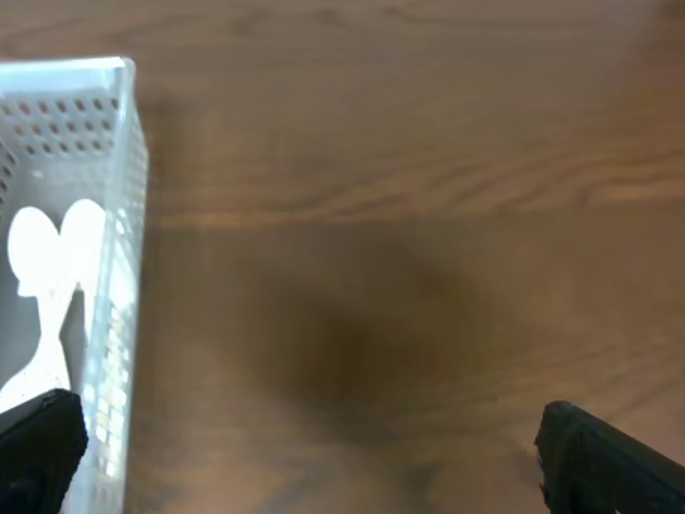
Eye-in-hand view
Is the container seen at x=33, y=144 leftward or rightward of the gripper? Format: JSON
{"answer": "left"}
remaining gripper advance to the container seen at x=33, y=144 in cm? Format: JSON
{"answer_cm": 31.2}
